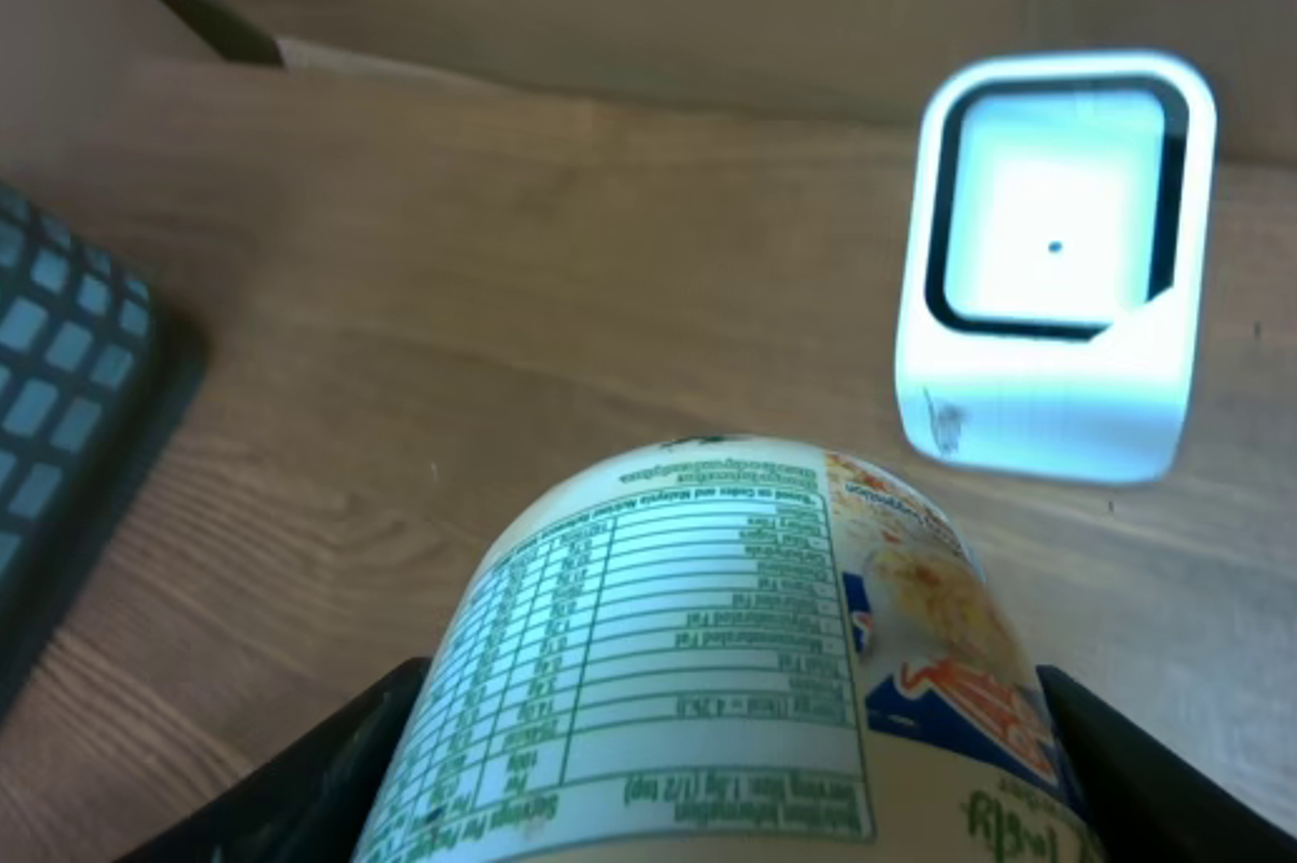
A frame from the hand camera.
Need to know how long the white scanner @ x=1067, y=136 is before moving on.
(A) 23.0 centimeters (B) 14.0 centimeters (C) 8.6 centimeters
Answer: B
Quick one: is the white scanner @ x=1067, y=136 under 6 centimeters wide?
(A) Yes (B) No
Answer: B
